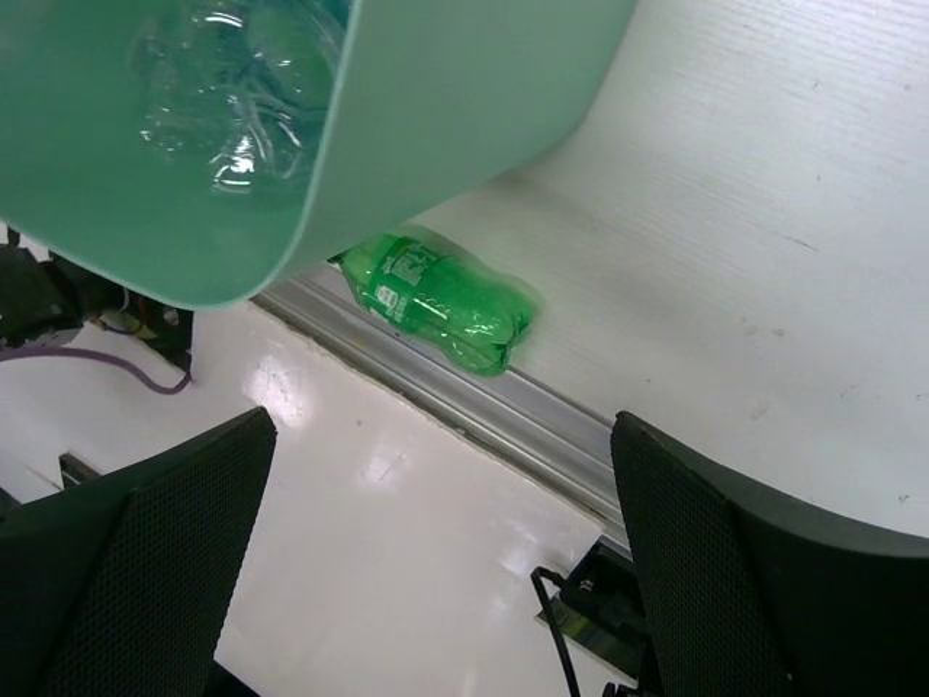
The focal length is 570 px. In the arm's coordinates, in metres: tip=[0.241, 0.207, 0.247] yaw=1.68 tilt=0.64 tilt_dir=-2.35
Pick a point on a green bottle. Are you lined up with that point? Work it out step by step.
Green bottle: at (433, 291)
Spot straight below the gripper: (623, 247)
Gap right in the picture ~ -0.105 m
Gap up in the picture ~ -0.029 m
Picture right, in the arm's axes = (cos(yaw), sin(yaw)) = (cos(1.68), sin(1.68)) = (-0.109, 0.994)
Picture up, in the arm's axes = (-sin(yaw), cos(yaw)) = (-0.994, -0.109)
Move = gap right * picture right + gap up * picture up = -0.105 * (-0.109, 0.994) + (-0.029) * (-0.994, -0.109) = (0.040, -0.101) m
Goal = tip + move = (0.241, 0.207) + (0.040, -0.101) = (0.281, 0.106) m
Distance to move = sqrt(0.040**2 + (-0.101)**2) = 0.109 m
Lined up (within 0.02 m)? 0.109 >= 0.02, so no
